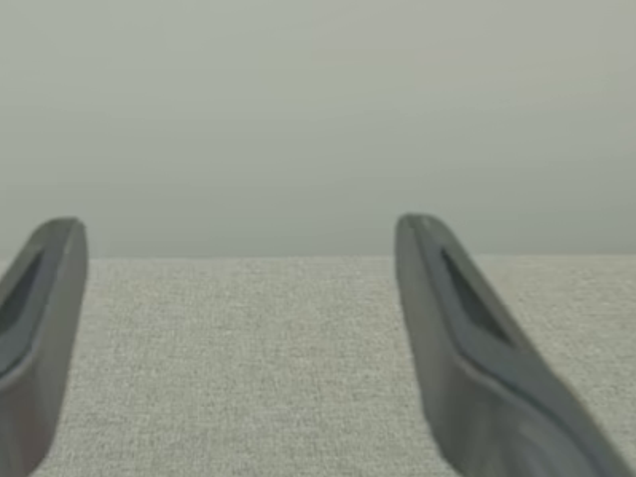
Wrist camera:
how far is it the spot at column 628, row 356 to the spot at column 144, row 160
(in m) A rough figure will do. Number only.
Answer:
0.40
Of the spot at column 628, row 356 and the spot at column 483, row 179, which is a longer way from the camera?
Answer:
spot at column 483, row 179
What distance is there between the spot at column 585, row 139 and the spot at column 483, row 179? (in m) A rough figure will do. Number only.
Answer:
0.08
Work out how far the spot at column 585, row 139 is from the camera's viewpoint. (in m) A rough figure will do. Number only.
Answer:
0.64
Tell me the distance between the camera and the spot at column 337, row 37. (in m) A rough figure will do. Number only.
Answer:
0.59
What is the direct line distance between the spot at column 359, row 51 and the spot at column 112, row 39? (in m) A rough figure will do. Number only.
Answer:
0.19
What's the camera depth reading for the spot at column 112, row 39? (in m) A rough figure will do. Number only.
Answer:
0.58
From the camera, how far is the spot at column 359, row 51? (in m) A rough figure will do. Number only.
Answer:
0.60
